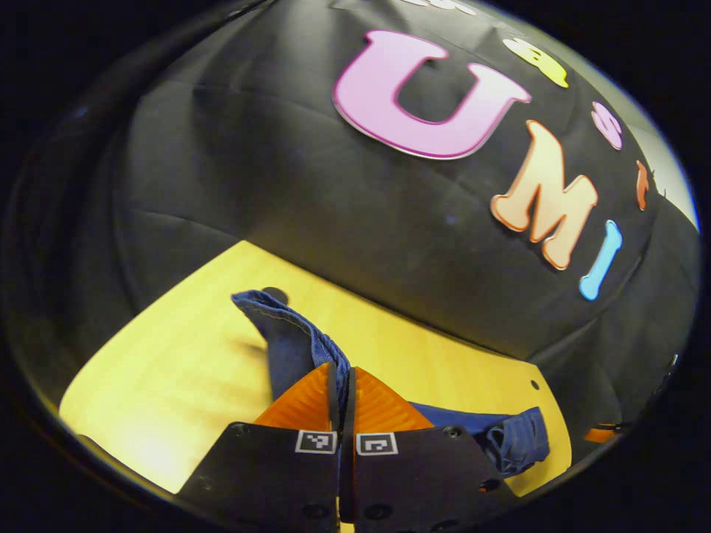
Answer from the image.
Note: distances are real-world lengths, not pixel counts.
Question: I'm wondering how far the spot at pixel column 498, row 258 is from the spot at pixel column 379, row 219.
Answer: About 10.2 in.

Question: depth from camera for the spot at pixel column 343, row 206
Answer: 16.6 in, roughly.

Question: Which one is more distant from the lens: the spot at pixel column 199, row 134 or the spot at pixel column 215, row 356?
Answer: The spot at pixel column 199, row 134 lies farther out.

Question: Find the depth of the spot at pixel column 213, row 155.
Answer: Depth: 15.3 in.

